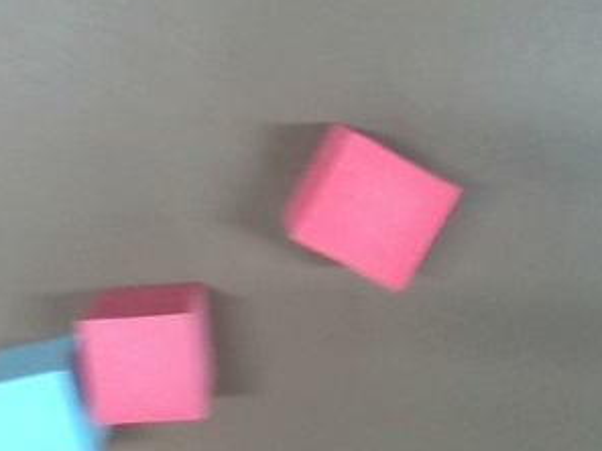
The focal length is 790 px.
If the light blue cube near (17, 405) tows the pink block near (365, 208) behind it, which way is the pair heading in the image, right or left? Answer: left
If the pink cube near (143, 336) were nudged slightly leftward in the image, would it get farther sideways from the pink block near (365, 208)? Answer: yes
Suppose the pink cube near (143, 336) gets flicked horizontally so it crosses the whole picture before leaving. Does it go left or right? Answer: right
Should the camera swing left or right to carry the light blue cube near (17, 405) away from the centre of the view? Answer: right
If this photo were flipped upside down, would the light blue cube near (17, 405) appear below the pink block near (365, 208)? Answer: no
